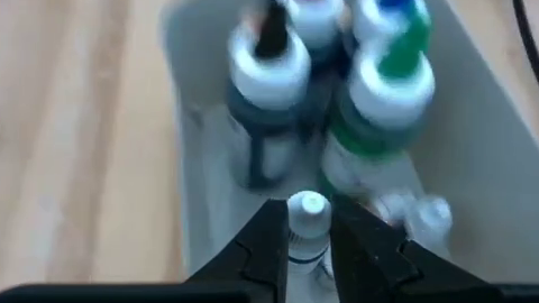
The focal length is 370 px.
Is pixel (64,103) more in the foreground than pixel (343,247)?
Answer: No.
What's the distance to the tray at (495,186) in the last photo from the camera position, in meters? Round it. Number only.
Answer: 0.16
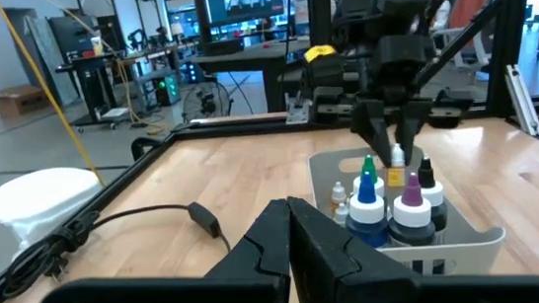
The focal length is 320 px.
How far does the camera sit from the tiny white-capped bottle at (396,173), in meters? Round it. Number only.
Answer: 0.35
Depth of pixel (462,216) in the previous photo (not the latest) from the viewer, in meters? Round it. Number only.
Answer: 0.18
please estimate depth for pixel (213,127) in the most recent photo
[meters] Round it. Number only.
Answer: 0.83
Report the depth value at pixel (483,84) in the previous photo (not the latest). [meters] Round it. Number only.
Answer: 0.16
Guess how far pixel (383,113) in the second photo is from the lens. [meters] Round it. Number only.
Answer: 0.38
